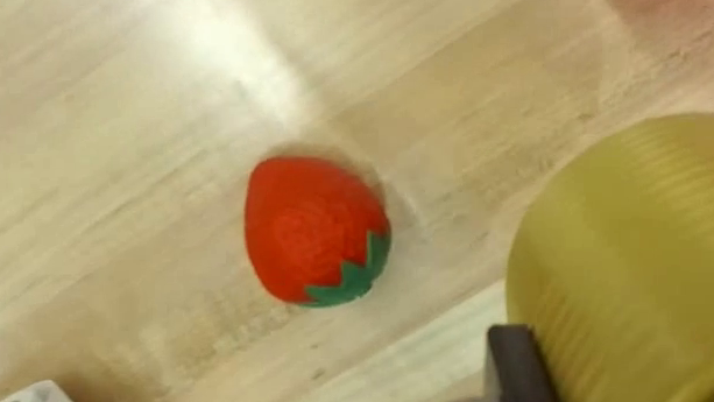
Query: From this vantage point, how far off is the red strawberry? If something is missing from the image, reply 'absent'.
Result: 25.1 centimeters
